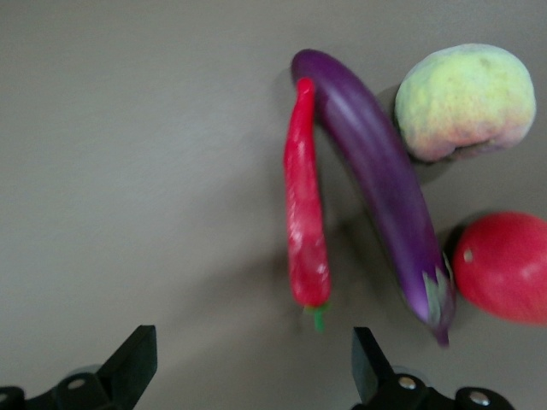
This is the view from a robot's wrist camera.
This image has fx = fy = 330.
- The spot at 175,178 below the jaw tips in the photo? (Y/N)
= N
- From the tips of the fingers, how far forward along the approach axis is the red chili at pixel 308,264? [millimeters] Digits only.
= 84
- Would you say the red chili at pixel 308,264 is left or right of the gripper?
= right
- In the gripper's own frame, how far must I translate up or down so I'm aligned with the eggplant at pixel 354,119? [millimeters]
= 116 up
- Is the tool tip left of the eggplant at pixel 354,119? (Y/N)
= Y
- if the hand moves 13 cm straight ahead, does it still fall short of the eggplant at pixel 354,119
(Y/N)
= N
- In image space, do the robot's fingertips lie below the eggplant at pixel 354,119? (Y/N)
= Y
